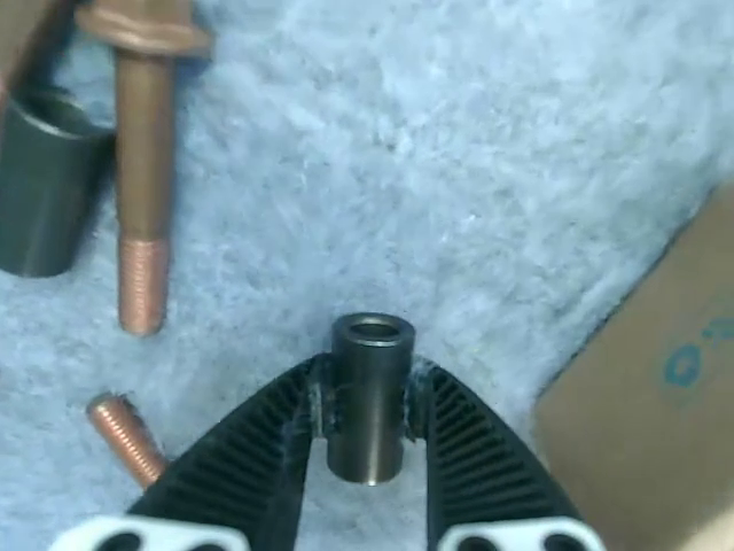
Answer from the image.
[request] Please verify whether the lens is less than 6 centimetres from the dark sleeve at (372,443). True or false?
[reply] false
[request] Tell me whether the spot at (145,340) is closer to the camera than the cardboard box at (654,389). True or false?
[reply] false
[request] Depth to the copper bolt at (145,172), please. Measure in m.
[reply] 0.095 metres
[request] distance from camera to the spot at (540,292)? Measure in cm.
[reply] 11.4 centimetres
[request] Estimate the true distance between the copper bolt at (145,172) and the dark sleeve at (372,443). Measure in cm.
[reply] 7.1 centimetres
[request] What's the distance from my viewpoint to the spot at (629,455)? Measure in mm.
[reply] 94 millimetres
